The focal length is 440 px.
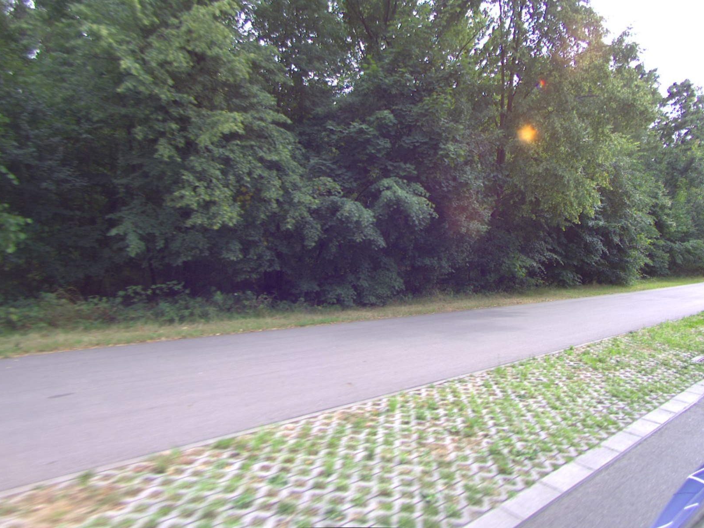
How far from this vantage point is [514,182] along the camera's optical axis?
15902mm

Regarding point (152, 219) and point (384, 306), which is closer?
point (152, 219)

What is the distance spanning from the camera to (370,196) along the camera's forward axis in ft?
42.0

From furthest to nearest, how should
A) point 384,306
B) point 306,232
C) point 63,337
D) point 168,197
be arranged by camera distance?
point 384,306, point 306,232, point 168,197, point 63,337

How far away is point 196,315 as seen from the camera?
348 inches

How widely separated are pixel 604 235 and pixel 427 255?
46.4ft

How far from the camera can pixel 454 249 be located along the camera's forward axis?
44.0ft

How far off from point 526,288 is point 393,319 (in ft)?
33.7

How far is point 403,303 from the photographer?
12.2m

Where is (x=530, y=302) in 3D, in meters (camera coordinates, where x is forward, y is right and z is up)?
(13.44, 5.50, -1.15)

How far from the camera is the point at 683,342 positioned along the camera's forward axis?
7.81 m

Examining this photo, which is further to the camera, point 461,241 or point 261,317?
point 461,241

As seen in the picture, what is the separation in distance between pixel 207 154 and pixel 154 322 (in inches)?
137

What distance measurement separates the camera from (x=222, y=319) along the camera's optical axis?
28.8ft

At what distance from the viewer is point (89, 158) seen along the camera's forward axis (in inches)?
517

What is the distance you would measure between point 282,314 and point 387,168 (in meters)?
5.57

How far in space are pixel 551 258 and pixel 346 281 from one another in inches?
480

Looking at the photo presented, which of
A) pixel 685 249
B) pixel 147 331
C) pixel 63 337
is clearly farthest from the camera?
pixel 685 249

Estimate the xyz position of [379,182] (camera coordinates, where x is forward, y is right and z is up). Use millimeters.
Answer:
(11308, 709, 2041)

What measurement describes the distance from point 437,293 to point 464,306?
2.03m

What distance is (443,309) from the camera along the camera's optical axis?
11.2 metres

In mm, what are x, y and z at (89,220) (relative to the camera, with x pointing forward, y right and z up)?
(11983, -7194, 1157)

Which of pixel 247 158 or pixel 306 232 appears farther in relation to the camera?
pixel 306 232
